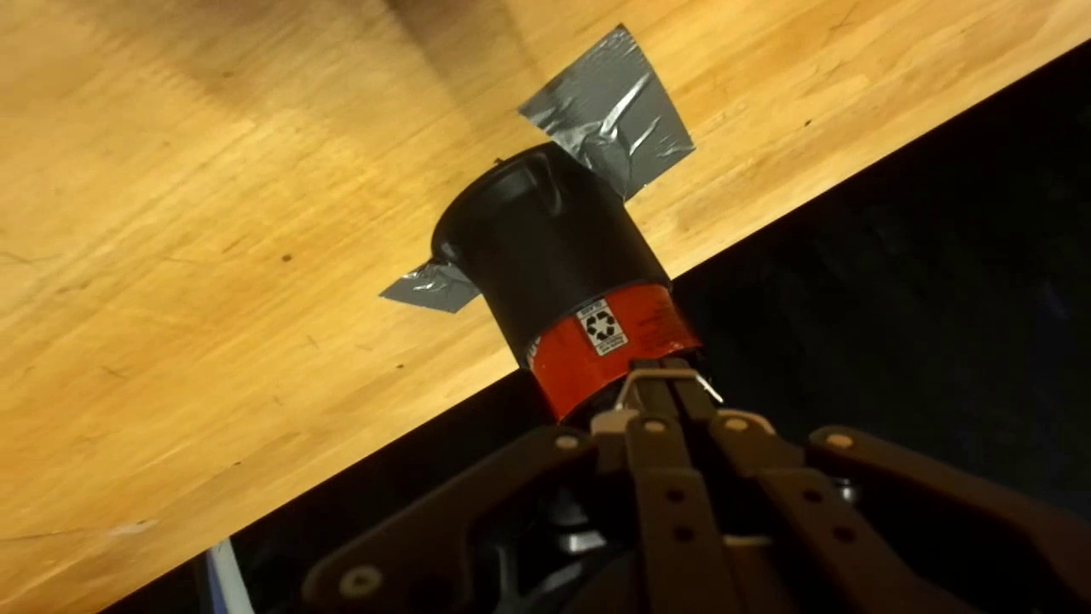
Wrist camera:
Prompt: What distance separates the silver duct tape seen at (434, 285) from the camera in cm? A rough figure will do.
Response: 33

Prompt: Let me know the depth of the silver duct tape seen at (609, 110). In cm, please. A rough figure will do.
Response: 26

